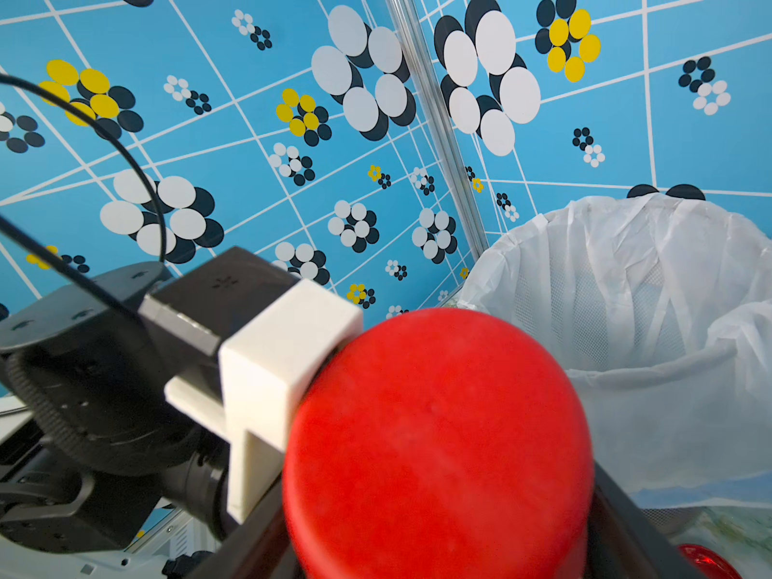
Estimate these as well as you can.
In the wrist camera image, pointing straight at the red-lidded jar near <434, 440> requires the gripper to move up.
